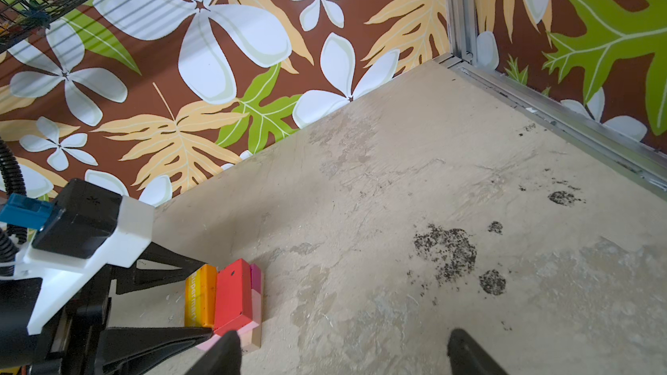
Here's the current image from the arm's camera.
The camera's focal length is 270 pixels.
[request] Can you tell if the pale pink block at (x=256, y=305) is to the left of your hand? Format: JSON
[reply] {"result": true}
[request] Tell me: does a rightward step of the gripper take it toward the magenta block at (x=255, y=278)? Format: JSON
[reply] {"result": false}
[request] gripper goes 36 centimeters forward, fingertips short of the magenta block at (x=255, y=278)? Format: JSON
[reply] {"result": false}
